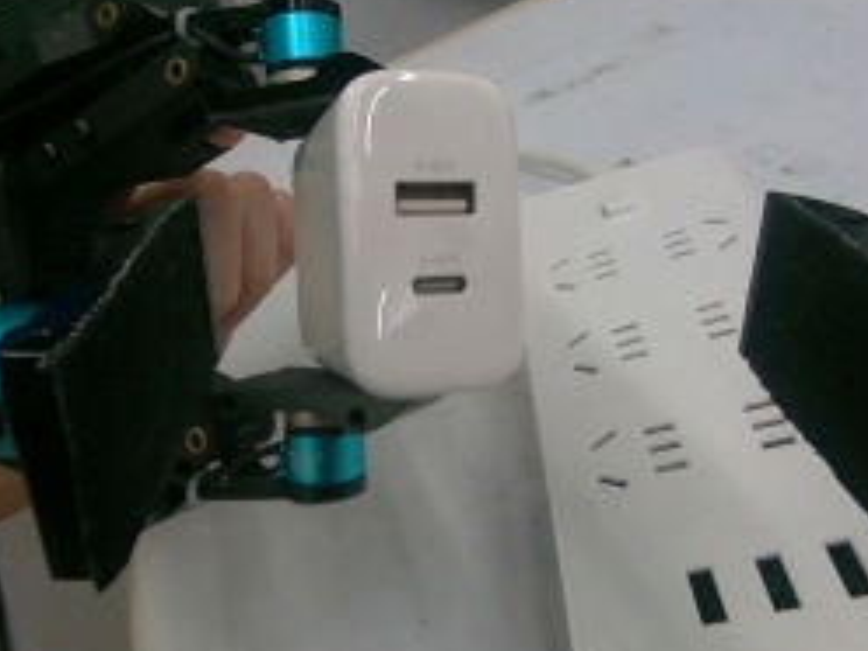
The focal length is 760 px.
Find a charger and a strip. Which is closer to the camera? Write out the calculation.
Charger: pixel (414, 232), depth ≈ 10.9 cm
Strip: pixel (673, 446), depth ≈ 18.7 cm
Comparison: 10.9 < 18.7
Closer to the camera: charger
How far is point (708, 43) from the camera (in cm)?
45.2
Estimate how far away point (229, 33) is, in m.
0.15
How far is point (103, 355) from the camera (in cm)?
7.8
